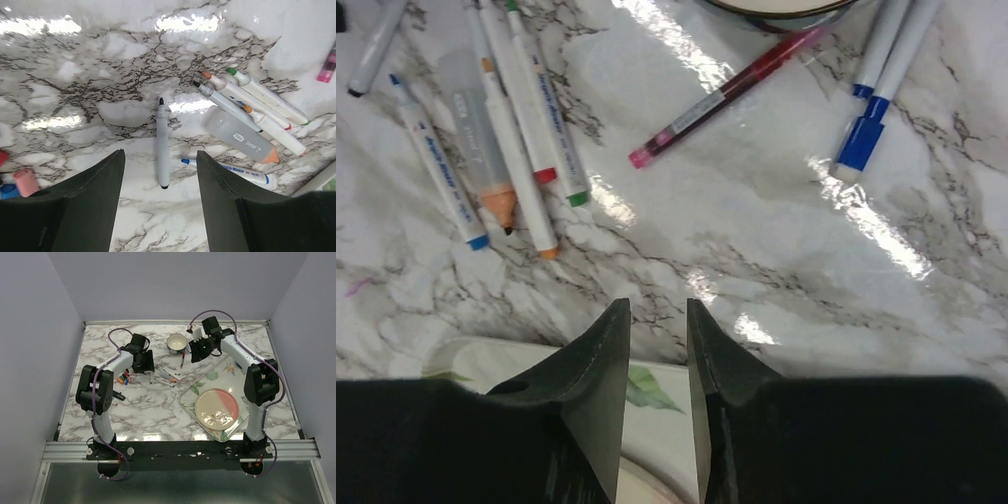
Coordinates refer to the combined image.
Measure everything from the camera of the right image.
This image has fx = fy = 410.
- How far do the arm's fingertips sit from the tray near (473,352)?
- The tray near (473,352) is 19.9 cm away.
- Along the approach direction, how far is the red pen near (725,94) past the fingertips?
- About 10.7 cm along the axis.
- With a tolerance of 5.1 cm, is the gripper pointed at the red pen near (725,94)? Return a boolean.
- True
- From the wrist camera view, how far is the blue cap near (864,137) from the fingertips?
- Something like 12.6 cm.
